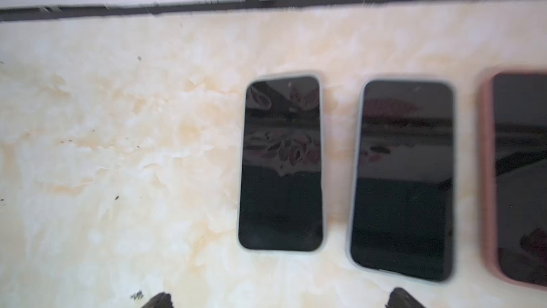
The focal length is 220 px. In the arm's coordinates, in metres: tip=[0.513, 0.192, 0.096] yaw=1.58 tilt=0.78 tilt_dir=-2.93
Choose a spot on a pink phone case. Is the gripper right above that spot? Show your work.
Pink phone case: pixel (486, 179)
Spot straight below the gripper: (298, 277)
Gap right in the image: about 0.142 m
Gap up in the image: about 0.065 m
Image right, in the arm's axes = (cos(yaw), sin(yaw)) = (cos(1.58), sin(1.58)) = (-0.009, 1.000)
Image up, in the arm's axes = (-sin(yaw), cos(yaw)) = (-1.000, -0.009)
Move = gap right * image right + gap up * image up = 0.142 * (-0.009, 1.000) + 0.065 * (-1.000, -0.009) = (-0.066, 0.141) m
New position = tip + move = (0.513, 0.192) + (-0.066, 0.141) = (0.447, 0.333) m
Distance to move = sqrt((-0.066)^2 + 0.141^2) = 0.156 m
Lined up (within 0.02 m)? 0.156 >= 0.02, so no
